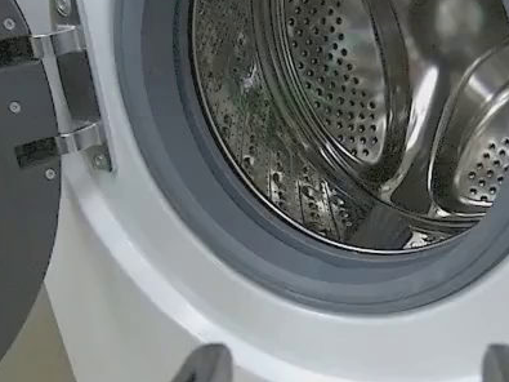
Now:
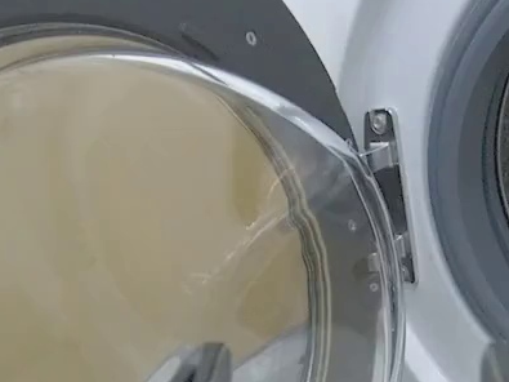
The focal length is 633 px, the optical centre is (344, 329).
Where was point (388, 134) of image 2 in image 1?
[74, 17]
